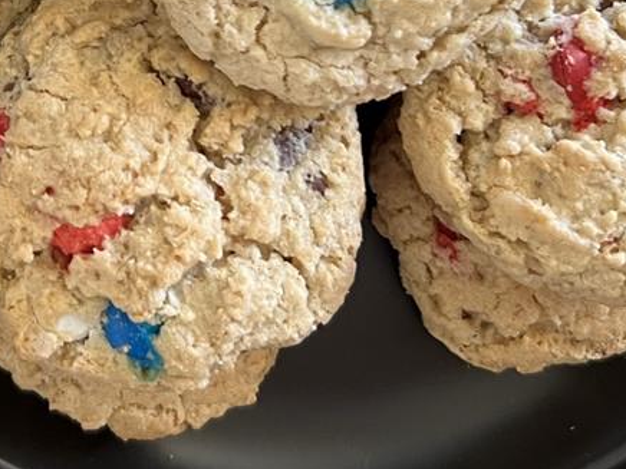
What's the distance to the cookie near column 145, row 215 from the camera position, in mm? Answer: ~381 millimetres
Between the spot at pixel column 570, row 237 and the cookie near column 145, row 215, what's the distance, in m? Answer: ~0.070 metres
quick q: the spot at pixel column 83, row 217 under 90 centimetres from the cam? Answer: Yep
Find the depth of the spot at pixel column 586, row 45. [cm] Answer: ~38.1 centimetres
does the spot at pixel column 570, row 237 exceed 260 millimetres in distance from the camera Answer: Yep
